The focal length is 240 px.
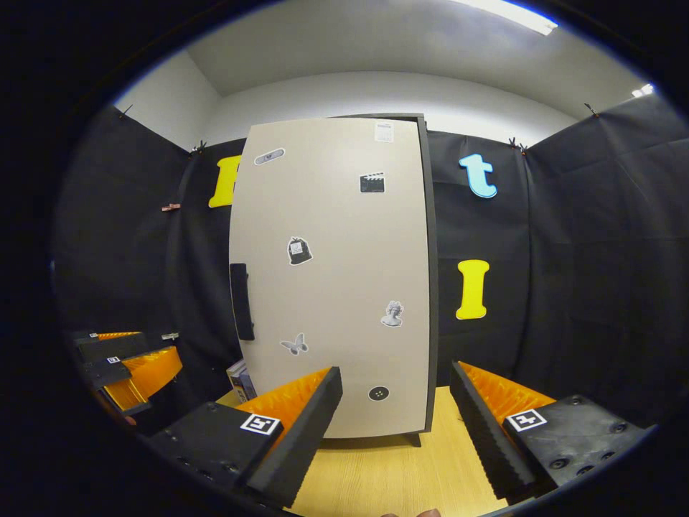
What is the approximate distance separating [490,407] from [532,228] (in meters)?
1.29

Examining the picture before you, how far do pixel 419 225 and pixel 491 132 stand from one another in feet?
4.36

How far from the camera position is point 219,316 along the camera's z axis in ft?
2.68

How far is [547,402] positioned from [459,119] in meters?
1.63

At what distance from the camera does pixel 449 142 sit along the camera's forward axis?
1.02 m

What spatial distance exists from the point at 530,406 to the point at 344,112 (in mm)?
1455

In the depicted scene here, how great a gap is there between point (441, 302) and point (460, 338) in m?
0.25

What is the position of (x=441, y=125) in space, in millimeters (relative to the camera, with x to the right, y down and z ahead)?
(538, -933, 1086)

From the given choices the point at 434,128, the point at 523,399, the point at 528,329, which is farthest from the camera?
the point at 434,128

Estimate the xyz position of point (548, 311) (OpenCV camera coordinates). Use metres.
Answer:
(0.972, 0.299, 0.757)

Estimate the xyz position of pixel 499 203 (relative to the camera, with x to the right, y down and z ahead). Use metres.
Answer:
(0.795, -0.340, 0.968)

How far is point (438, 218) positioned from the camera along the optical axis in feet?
3.33

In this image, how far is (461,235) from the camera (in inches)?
39.31

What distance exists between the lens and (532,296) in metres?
0.89

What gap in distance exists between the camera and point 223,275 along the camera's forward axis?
850mm

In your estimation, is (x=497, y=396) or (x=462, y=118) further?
(x=462, y=118)

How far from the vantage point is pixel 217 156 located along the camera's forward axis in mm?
897

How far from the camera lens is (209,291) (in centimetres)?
81.9

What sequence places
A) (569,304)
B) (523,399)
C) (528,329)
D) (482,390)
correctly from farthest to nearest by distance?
(528,329) > (569,304) > (482,390) > (523,399)

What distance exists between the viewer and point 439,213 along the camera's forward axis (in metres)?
1.01

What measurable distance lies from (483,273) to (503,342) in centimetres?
46.7

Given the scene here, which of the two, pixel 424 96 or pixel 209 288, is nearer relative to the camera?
pixel 209 288
